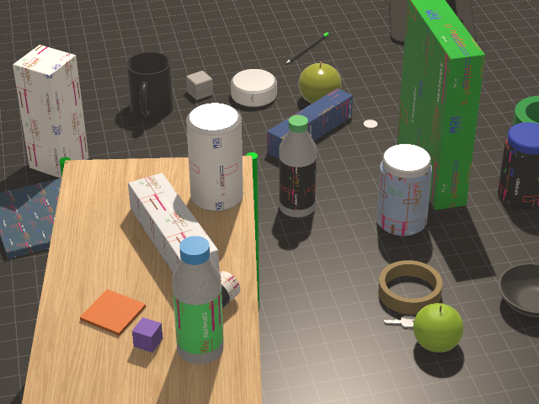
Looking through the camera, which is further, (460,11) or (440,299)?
(460,11)

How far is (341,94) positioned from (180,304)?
3.126 feet

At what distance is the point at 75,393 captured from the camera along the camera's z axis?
46.92 inches

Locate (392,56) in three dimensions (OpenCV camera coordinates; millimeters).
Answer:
(239, -284, 2251)

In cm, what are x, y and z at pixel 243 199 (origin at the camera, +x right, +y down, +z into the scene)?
(-3.2, -0.3, 144.8)

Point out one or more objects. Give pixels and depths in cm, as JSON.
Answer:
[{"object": "bottle", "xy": [297, 169], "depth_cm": 179.7}]

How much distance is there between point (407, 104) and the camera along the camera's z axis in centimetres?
193.4

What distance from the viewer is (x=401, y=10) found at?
2.38 metres

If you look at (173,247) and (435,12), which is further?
(435,12)

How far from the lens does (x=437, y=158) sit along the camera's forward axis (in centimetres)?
181.8

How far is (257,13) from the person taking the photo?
7.849ft

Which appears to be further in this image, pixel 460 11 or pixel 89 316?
pixel 460 11

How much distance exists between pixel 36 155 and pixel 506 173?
778 millimetres

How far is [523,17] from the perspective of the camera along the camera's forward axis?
2.37 m

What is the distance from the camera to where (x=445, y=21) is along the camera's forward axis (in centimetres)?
178.2

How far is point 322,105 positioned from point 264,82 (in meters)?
0.14

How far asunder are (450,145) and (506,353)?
1.164ft

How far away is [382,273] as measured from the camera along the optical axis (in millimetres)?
1712
